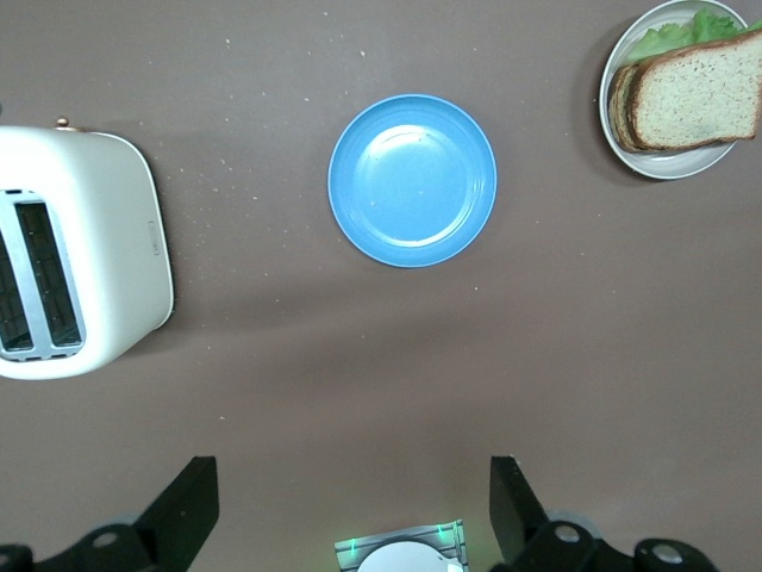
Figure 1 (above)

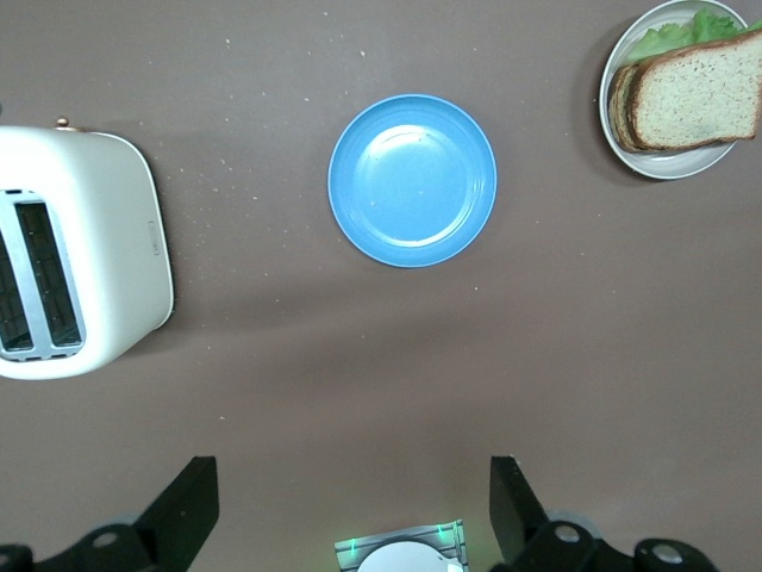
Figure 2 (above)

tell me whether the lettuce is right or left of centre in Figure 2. Right.
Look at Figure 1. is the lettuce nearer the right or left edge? Right.
